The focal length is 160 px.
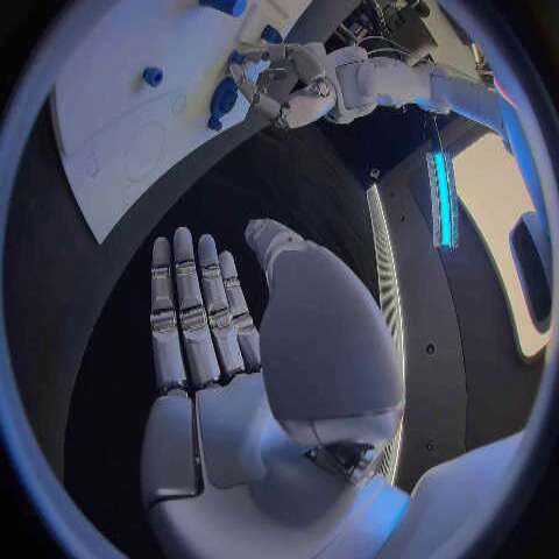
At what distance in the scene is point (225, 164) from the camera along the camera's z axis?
0.397m

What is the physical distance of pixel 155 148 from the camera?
13.7 centimetres

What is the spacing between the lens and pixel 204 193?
340 mm

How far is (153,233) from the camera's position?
24.8 centimetres

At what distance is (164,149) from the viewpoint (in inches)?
6.10

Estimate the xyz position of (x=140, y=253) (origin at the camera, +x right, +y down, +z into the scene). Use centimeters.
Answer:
(-25.7, -3.8, 22.8)

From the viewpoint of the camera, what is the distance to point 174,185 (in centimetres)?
24.8

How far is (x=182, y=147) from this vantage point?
19.0cm

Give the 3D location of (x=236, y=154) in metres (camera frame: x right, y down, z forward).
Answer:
(-0.127, -0.319, 0.435)

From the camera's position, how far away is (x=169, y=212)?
275mm

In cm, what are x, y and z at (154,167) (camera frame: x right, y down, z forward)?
(-16.8, -12.2, 15.6)

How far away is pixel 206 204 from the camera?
341 millimetres
